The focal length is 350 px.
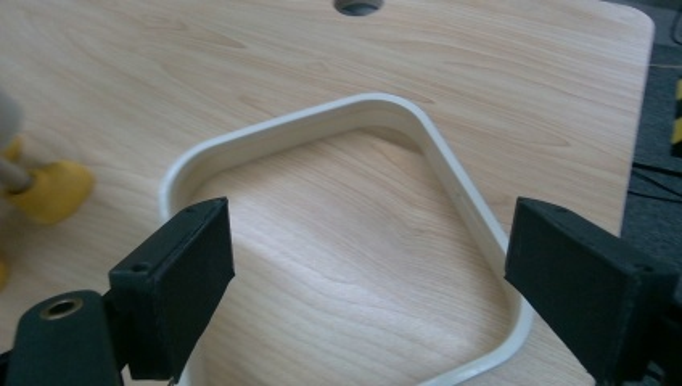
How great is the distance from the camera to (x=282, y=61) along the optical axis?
30.2cm

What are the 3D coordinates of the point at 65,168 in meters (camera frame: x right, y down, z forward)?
(-0.188, -0.017, 0.237)

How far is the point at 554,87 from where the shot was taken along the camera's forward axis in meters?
0.267

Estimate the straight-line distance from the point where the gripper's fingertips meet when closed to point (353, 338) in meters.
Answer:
0.104

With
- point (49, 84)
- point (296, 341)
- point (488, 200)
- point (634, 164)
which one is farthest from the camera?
point (634, 164)

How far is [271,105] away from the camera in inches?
10.89

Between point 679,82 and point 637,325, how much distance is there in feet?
4.655

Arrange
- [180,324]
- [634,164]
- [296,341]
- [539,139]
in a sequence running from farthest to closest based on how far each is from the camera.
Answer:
[634,164]
[539,139]
[296,341]
[180,324]

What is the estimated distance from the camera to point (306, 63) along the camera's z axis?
0.298 meters

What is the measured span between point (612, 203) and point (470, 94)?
4.73 inches

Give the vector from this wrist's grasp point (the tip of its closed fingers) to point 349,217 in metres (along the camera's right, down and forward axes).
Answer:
(-0.003, 0.010, 0.111)

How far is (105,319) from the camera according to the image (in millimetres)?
60

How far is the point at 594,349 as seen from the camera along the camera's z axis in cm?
6.8

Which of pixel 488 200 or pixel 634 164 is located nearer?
pixel 488 200

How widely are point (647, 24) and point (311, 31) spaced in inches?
11.37

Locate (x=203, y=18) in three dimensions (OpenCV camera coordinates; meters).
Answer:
(-0.135, -0.172, 0.342)

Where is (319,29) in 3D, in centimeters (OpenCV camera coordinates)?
(-1.9, -15.0, 32.0)

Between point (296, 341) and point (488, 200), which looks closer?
point (296, 341)

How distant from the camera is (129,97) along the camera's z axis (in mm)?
293

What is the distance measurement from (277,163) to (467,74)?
0.167 metres

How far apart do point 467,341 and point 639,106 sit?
0.716 ft

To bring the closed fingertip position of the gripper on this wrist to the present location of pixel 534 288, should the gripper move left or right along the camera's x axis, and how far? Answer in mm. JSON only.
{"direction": "right", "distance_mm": 39}

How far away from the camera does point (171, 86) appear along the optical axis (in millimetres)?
296

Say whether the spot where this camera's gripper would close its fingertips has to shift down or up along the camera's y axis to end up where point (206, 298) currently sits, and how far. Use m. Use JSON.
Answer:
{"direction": "down", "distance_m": 0.019}

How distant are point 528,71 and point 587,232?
24.8 cm

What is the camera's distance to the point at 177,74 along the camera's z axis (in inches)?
11.93

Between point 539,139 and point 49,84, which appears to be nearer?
point 539,139
